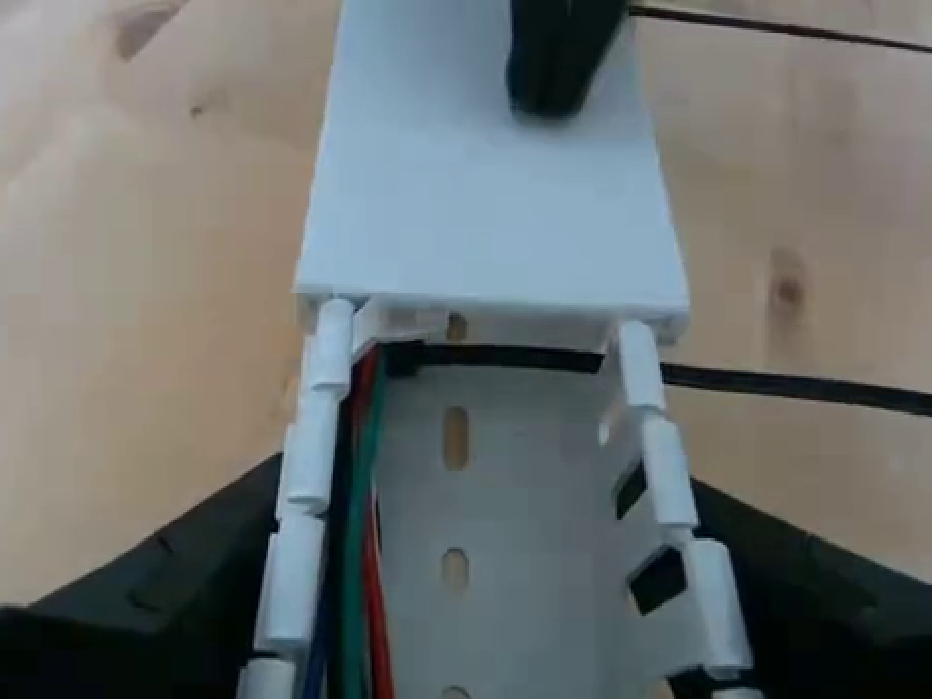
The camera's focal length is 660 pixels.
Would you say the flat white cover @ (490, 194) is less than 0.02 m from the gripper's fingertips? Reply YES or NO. NO.
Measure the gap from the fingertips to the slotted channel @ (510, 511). The distance from the fingertips to the slotted channel @ (510, 511) is 0.9 cm.
